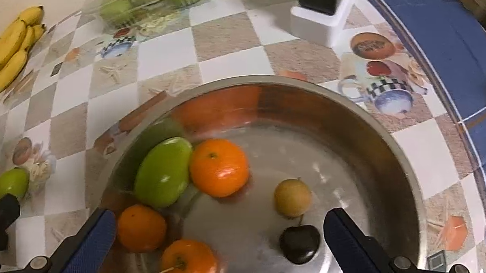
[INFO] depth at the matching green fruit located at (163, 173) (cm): 16.6
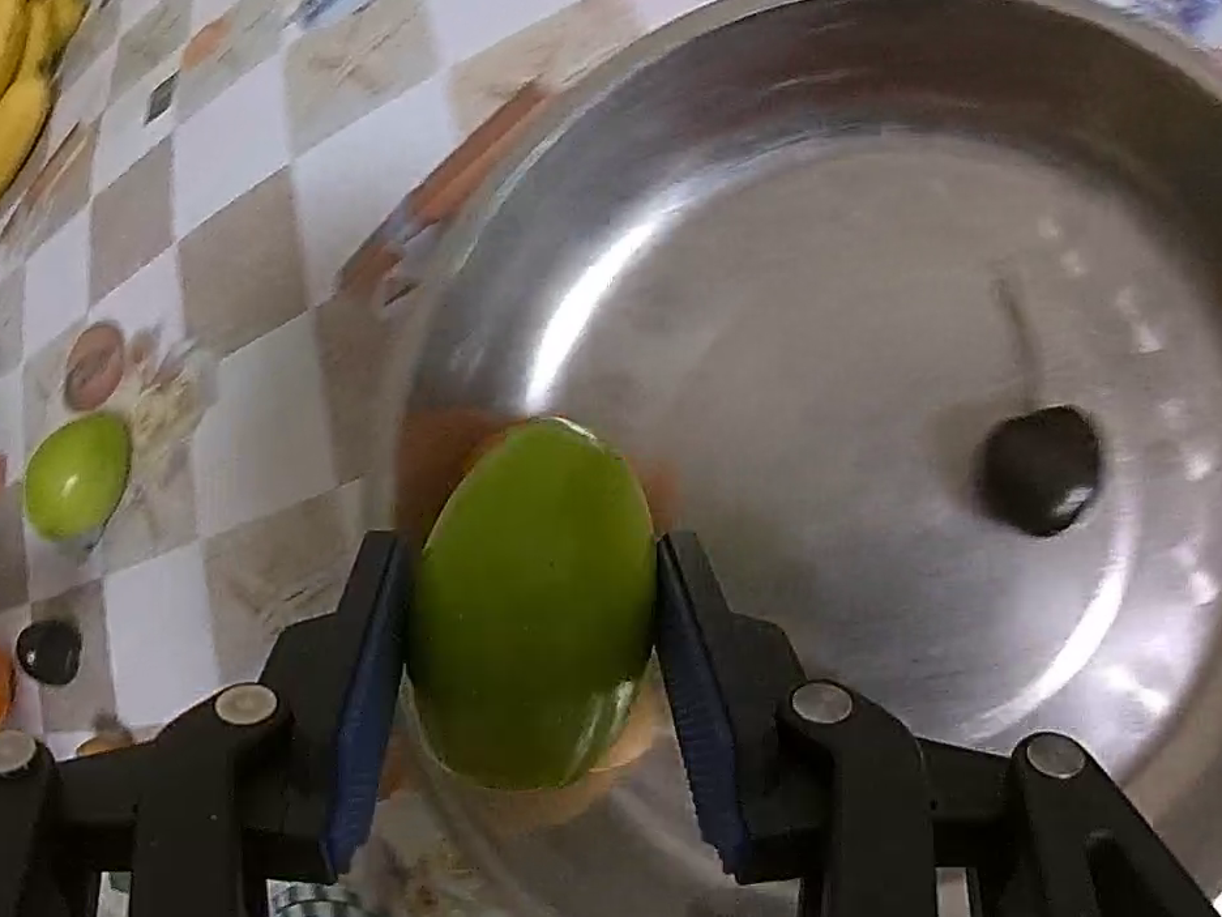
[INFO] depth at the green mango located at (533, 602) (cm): 10.0
